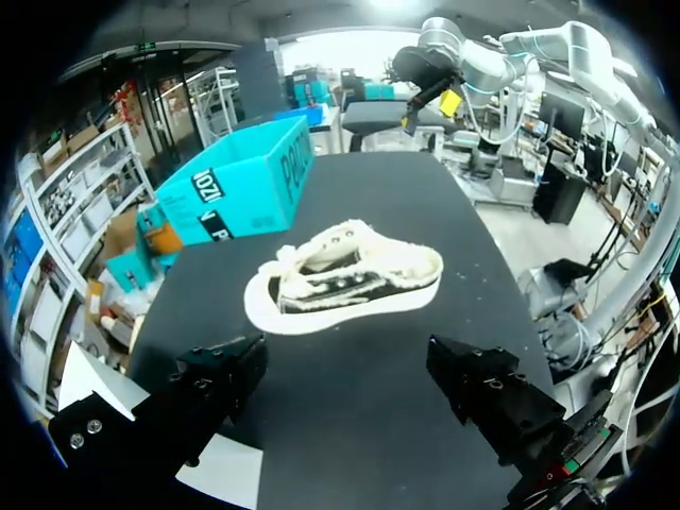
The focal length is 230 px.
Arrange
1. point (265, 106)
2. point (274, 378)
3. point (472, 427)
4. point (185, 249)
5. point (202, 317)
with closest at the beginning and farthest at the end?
point (472, 427)
point (274, 378)
point (202, 317)
point (185, 249)
point (265, 106)

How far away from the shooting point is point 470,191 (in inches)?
66.80

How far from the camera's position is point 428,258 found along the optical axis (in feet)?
0.924

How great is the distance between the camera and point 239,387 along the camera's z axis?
0.233ft

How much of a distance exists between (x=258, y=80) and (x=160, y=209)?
1.110 m

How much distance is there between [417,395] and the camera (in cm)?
20.6

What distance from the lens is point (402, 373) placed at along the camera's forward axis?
0.746ft

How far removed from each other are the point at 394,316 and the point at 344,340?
0.071 meters

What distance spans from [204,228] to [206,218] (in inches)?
1.31

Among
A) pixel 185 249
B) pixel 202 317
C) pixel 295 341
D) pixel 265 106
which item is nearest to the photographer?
pixel 295 341

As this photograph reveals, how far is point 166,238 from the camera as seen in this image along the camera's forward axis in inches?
47.82

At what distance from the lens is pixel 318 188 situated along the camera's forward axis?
0.534 meters

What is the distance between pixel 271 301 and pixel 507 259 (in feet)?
5.021

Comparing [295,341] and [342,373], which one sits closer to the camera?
[342,373]

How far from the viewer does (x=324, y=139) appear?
1.247 meters

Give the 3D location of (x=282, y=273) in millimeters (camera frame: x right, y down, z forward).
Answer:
(-71, 13, 242)

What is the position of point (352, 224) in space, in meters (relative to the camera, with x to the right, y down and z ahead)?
(0.007, -0.045, 0.271)

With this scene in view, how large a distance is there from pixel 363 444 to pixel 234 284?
307mm

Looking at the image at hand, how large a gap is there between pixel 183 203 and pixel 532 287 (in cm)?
126.6

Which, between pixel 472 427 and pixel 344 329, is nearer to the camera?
pixel 472 427

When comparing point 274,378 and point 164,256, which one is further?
point 164,256

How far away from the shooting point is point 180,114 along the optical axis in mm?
2366

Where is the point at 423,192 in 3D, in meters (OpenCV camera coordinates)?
(0.178, -0.159, 0.485)
